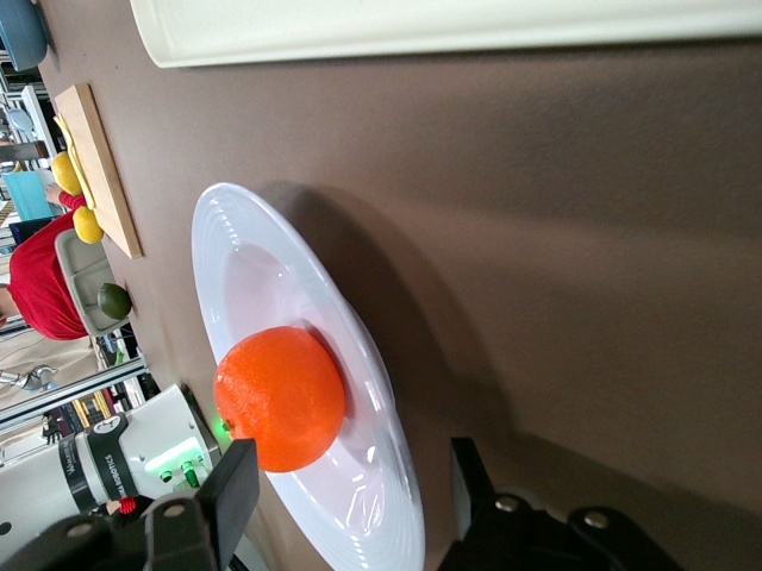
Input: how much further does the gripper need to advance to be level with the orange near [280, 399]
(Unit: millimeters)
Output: 49 mm.
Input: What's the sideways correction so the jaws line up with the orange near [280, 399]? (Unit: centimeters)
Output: Left by 3.6 cm.
